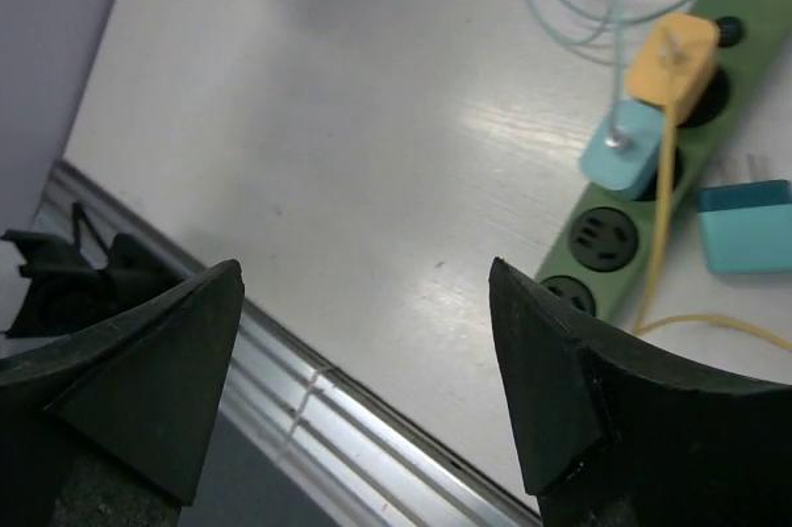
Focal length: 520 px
(1) If y coordinates were measured upward from the bottom edge of the photo, which of the green power strip or the yellow plug seen at <676, 87> would have the smaller y?
Solution: the yellow plug
(2) To bring the green power strip within the gripper's grasp, should the gripper travel toward the camera image's right side?
Solution: yes
(3) To set a block down between the green power strip and the light blue plug seen at <624, 171> in the image, which side of the green power strip should it go on, left or right?
Solution: left
